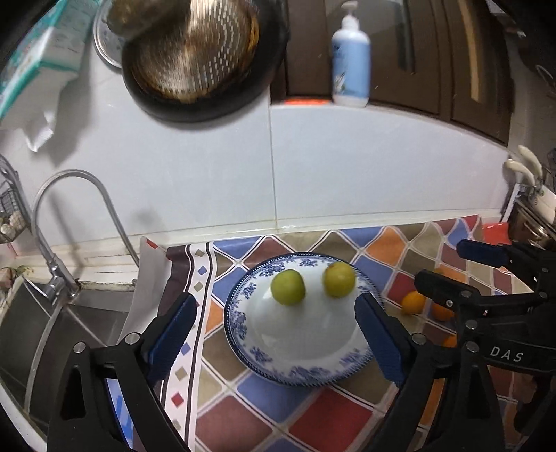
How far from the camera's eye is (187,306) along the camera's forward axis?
9.7 centimetres

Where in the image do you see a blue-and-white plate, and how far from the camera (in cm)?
[243, 323], 26.1 cm

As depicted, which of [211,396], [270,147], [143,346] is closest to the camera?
[143,346]

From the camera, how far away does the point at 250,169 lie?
1.011 ft

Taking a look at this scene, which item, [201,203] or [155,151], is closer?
[155,151]

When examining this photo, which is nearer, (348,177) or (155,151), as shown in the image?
(155,151)

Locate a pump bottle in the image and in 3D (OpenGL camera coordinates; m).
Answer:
(351, 59), at (0.110, 0.254, -0.214)

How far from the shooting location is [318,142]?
28.9cm

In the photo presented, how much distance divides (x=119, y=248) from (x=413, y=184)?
60.3 cm

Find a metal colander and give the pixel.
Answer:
[195,52]

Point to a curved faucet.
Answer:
(57,269)

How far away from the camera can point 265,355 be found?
0.738 feet

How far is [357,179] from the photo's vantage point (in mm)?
327

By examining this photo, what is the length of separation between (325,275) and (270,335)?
110 millimetres

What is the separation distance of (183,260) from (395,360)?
0.360 meters

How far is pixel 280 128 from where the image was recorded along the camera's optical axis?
0.896 feet

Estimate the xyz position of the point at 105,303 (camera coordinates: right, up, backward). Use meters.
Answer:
(-0.340, -0.134, -0.313)

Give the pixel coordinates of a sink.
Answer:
(42, 327)

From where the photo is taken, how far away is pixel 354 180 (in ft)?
1.078

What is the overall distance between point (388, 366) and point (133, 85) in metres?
0.355

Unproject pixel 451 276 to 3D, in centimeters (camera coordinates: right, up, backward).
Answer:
(33.2, -7.5, -29.5)

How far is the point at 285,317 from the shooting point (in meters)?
0.273
